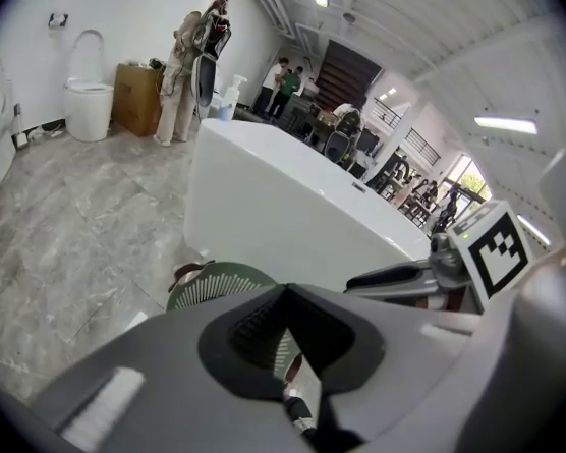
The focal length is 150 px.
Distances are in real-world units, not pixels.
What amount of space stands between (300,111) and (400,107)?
3.43 metres

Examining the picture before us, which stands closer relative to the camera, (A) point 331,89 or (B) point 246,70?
(B) point 246,70

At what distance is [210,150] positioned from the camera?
15.51 inches

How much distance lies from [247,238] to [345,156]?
2276 mm

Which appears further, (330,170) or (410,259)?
(330,170)

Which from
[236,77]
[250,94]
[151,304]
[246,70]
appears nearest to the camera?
[236,77]

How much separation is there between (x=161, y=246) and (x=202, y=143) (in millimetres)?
517

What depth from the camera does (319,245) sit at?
0.46m

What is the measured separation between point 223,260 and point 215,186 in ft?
1.11

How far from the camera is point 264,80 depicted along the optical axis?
2.87 metres

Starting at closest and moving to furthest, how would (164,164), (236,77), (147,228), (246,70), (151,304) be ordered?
(236,77) < (151,304) < (147,228) < (164,164) < (246,70)

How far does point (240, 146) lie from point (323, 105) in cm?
475.9

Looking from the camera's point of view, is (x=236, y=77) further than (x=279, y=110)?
No

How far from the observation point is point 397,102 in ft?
9.55

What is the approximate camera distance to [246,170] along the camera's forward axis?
39.7 cm

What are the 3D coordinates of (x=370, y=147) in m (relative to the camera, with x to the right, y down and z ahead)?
(1.905, -1.692, 2.805)

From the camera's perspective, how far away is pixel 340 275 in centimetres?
50.0

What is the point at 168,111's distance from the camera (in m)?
0.92

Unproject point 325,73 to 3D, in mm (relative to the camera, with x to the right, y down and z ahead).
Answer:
(1126, -3945, 2802)

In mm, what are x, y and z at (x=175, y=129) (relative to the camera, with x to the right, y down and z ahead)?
(-1108, -969, 1192)

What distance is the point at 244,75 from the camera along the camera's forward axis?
2440mm

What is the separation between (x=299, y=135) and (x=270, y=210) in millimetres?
3121

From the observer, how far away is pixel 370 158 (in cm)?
245.1
